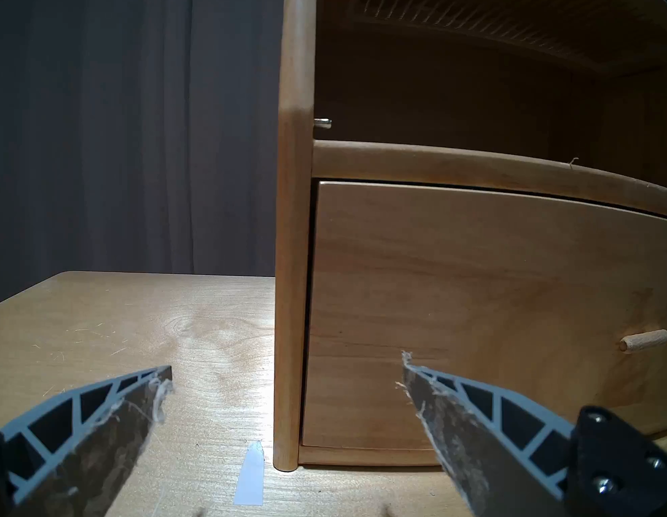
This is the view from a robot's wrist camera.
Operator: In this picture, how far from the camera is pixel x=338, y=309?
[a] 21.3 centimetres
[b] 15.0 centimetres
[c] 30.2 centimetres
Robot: b
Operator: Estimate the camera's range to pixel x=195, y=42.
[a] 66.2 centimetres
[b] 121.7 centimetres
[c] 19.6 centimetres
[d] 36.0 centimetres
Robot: a
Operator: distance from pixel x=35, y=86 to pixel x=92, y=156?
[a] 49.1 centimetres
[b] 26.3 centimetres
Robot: b
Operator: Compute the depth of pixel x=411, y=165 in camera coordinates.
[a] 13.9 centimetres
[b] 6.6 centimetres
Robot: a
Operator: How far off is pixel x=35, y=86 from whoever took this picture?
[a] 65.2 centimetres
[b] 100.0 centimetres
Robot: a
